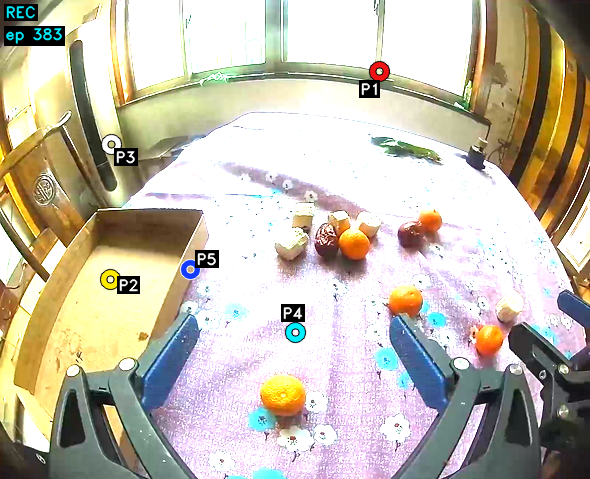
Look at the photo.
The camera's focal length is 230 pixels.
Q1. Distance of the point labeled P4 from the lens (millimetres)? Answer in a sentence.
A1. The z-distance from the camera to the point labeled P4 is 192 millimetres.

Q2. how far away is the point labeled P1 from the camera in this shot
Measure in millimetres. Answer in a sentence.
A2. Looking through the camera, the point labeled P1 is about 951 millimetres away.

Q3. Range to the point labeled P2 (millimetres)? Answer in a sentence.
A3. The range from the camera to the point labeled P2 is 206 millimetres.

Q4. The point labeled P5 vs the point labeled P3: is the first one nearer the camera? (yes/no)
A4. yes

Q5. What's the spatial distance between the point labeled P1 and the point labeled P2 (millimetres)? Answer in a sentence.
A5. The direct distance between the point labeled P1 and the point labeled P2 works out to 1487 millimetres.

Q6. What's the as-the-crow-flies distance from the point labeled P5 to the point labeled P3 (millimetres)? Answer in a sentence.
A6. The point labeled P5 and the point labeled P3 sit about 1822 millimetres from each other.

